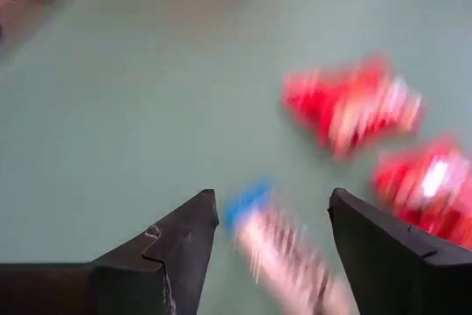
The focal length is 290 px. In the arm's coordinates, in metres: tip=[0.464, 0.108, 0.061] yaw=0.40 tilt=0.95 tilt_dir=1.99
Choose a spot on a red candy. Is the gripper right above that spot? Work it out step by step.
Red candy: at (354, 101)
Spot straight below the gripper: (273, 249)
Offset right in the picture: about 0.057 m
Offset up in the picture: about 0.092 m
Picture right, in the arm's axes = (cos(yaw), sin(yaw)) = (cos(0.40), sin(0.40)) = (0.921, 0.389)
Picture up, in the arm's axes = (-sin(yaw), cos(yaw)) = (-0.389, 0.921)
Move = offset right * picture right + offset up * picture up = 0.057 * (0.921, 0.389) + 0.092 * (-0.389, 0.921) = (0.017, 0.107) m
New position = tip + move = (0.464, 0.108) + (0.017, 0.107) = (0.481, 0.215) m
Distance to move = sqrt(0.017^2 + 0.107^2) = 0.108 m
Lined up (within 0.02 m)? 0.108 >= 0.02, so no
